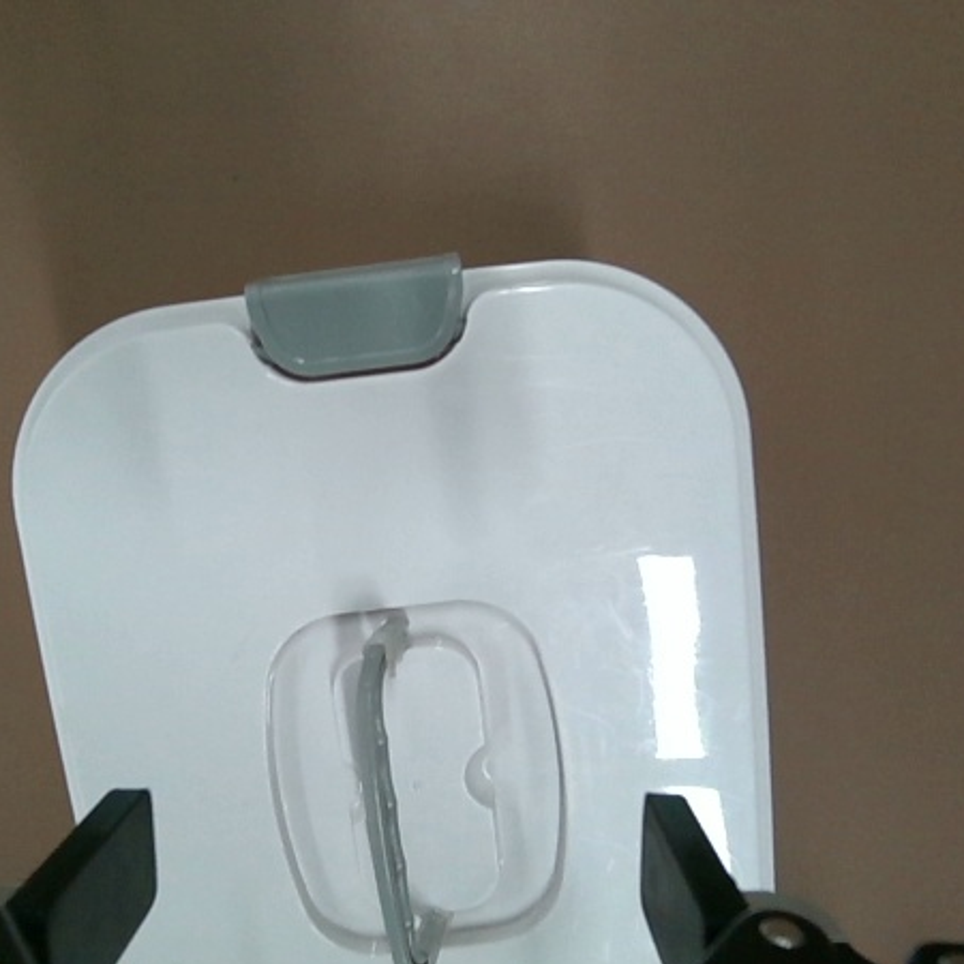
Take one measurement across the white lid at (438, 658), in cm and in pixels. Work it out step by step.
Actual span ~ 23.6 cm
Endpoints: (52, 697), (760, 626)
Span in the image = sqrt((760 - 52)**2 + (697 - 626)**2) = 712 px
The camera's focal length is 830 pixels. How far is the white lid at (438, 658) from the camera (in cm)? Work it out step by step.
Distance from the camera = focal length * actual span / span in the image = 830 * 23.6 / 712 = 27.5 cm
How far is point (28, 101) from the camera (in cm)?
38.2
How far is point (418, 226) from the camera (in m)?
0.396
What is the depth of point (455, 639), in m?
0.272
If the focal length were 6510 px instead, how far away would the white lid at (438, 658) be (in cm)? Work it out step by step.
Distance from the camera = focal length * actual span / span in the image = 6510 * 23.6 / 712 = 215.8 cm
